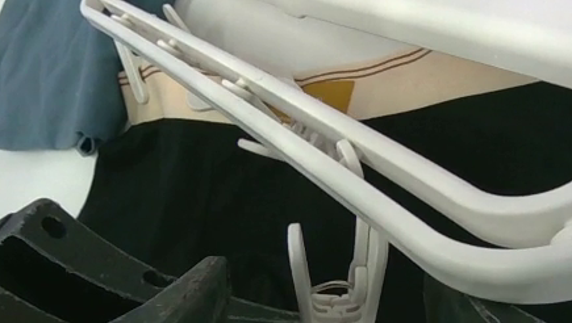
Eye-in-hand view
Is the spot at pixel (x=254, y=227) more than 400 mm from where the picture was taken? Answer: Nope
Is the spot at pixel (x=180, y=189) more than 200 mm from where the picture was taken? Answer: Yep
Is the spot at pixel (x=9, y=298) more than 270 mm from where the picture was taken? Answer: Nope
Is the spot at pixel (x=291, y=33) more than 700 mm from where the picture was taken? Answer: Nope
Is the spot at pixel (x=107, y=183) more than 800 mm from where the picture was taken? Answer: Nope
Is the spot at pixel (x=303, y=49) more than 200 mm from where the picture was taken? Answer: Yep
